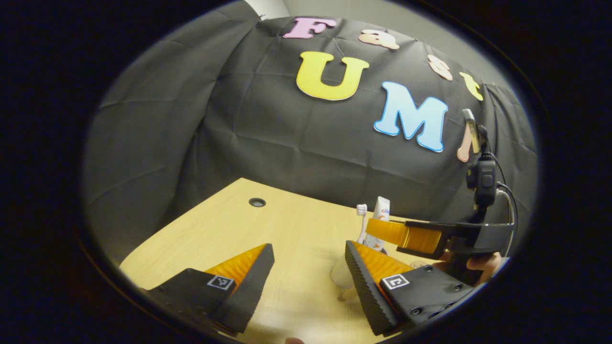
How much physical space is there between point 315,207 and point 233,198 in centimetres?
32.0

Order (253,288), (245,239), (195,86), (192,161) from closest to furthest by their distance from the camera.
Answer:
(253,288) < (245,239) < (195,86) < (192,161)

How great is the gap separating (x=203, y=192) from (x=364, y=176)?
0.914 metres

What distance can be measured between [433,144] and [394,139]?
0.731 ft

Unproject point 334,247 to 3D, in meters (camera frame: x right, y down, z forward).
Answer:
(0.074, 0.221, 0.373)

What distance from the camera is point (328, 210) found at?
59.2 cm

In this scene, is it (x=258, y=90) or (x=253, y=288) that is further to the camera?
(x=258, y=90)

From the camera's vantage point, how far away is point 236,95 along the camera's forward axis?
2.074 feet

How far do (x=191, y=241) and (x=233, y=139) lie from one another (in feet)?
1.954

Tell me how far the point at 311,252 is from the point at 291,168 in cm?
44.2

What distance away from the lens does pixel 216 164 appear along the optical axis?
0.733 meters

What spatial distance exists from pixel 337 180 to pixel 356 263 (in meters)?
0.590

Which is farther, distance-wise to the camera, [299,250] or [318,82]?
[318,82]

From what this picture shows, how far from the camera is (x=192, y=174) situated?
759 mm

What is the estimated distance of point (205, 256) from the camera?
23.1 centimetres

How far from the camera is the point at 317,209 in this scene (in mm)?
580

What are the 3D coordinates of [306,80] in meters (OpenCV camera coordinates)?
(-0.002, -0.498, 0.576)

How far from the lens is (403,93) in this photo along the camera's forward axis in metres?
0.512

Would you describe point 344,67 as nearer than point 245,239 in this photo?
No

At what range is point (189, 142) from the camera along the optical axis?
66.1 centimetres

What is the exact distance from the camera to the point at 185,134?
609 millimetres

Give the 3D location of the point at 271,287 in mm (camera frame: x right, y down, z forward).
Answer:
(-65, 232, 206)

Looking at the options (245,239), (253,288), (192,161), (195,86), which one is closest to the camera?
(253,288)
